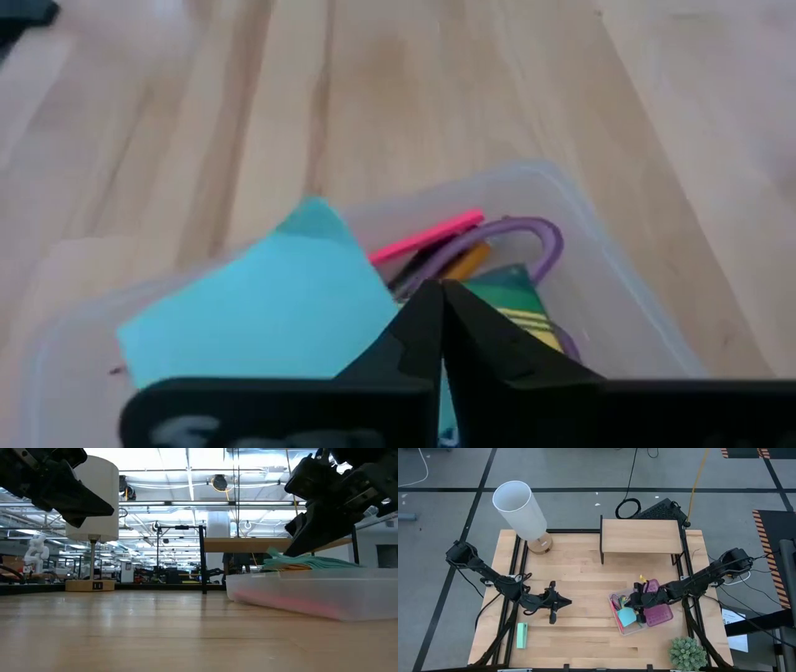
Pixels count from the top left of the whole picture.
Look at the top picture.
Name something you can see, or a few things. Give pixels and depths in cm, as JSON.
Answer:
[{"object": "pink pen", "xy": [430, 235], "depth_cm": 18.0}, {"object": "orange pencil", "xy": [466, 262], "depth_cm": 17.9}]

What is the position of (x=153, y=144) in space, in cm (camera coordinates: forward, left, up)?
(23.2, 14.3, 4.7)

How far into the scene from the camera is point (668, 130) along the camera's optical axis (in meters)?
0.223

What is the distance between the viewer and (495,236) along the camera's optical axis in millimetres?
192

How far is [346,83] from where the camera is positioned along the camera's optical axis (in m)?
0.252

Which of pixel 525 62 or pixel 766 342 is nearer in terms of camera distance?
pixel 766 342

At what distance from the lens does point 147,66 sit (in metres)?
0.269

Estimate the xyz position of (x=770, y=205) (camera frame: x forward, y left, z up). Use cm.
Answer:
(19.6, -18.1, 1.1)

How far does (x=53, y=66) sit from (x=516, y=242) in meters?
0.325

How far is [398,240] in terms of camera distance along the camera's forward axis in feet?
0.634

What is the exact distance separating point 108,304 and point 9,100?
0.595ft

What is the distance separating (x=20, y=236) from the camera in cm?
20.3

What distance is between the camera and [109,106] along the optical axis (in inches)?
9.86

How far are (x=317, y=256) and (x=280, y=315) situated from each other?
2.1 cm

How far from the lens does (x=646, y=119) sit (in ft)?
0.743

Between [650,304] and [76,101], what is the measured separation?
34.3 centimetres

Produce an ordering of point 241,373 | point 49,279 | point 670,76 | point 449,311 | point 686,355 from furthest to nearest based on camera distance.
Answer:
1. point 670,76
2. point 49,279
3. point 686,355
4. point 241,373
5. point 449,311

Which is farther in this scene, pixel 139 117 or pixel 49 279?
pixel 139 117
